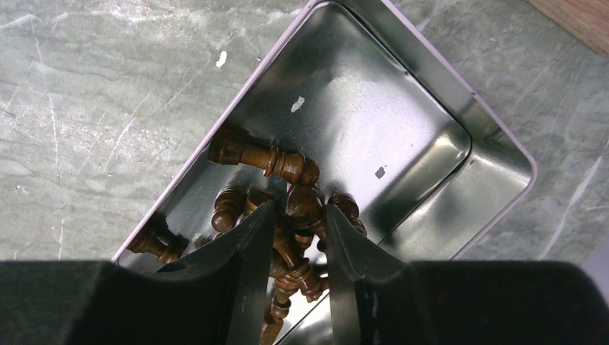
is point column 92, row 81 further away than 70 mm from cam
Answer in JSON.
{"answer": true}

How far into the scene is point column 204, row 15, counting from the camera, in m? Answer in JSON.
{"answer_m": 0.142}

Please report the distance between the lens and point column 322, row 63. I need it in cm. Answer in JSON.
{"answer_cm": 15.2}

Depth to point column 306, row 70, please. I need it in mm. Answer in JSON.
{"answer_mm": 152}

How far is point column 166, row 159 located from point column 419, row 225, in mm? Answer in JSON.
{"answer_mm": 141}

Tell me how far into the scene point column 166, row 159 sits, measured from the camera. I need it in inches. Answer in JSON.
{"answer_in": 6.4}

